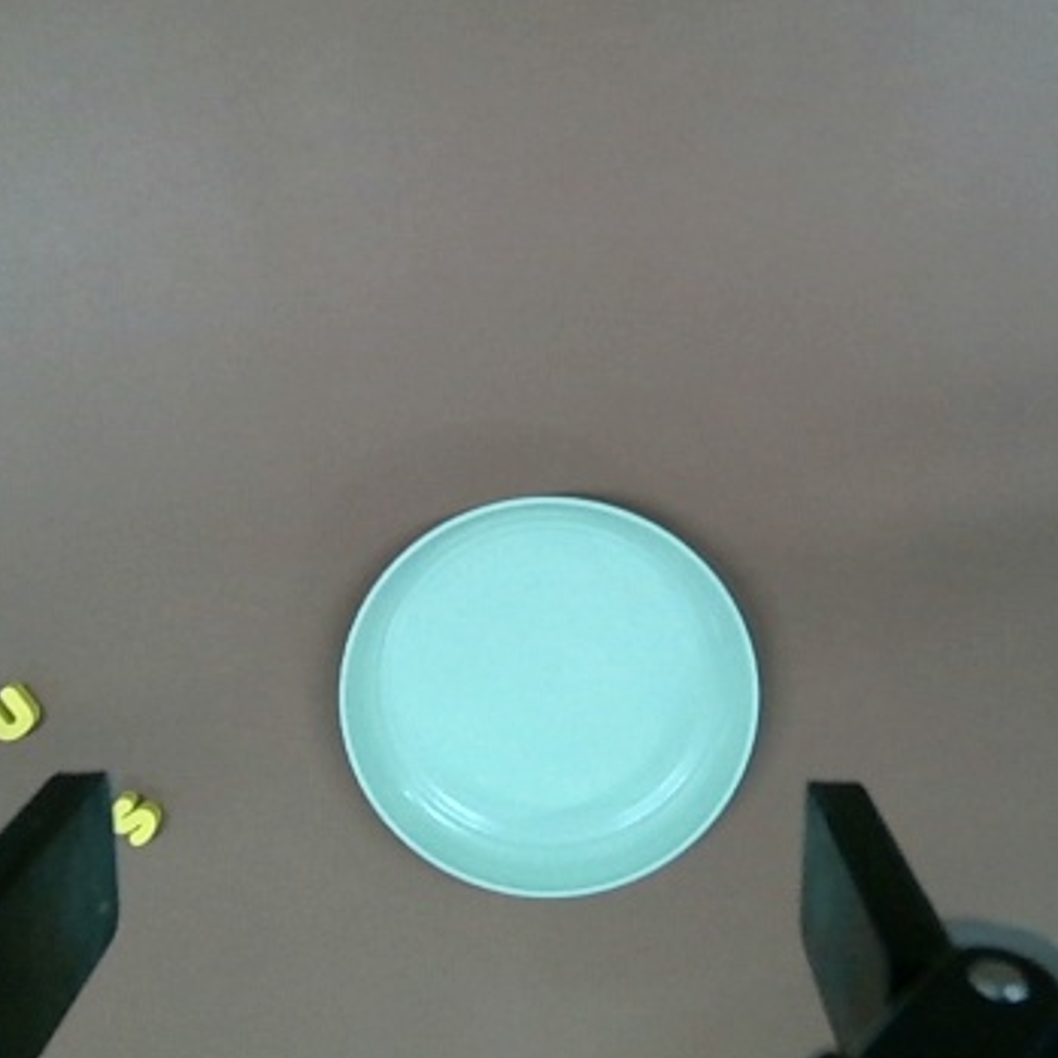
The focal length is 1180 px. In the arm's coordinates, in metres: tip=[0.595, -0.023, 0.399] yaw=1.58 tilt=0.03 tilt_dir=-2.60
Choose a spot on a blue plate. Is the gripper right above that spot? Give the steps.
Blue plate: at (550, 695)
Where the gripper would land: (530, 433)
Offset right in the picture ≈ 0.008 m
Offset up in the picture ≈ -0.130 m
Picture right, in the arm's axes = (cos(yaw), sin(yaw)) = (cos(1.58), sin(1.58)) = (-0.009, 1.000)
Picture up, in the arm's axes = (-sin(yaw), cos(yaw)) = (-1.000, -0.009)
Move = offset right × picture right + offset up × picture up = 0.008 × (-0.009, 1.000) + (-0.130) × (-1.000, -0.009) = (0.130, 0.009) m
Target = tip + move = (0.595, -0.023) + (0.130, 0.009) = (0.725, -0.014) m
Length of the move = √(0.130² + 0.009²) = 0.130 m
Lined up (within 0.02 m)? 0.130 ≥ 0.02, so no
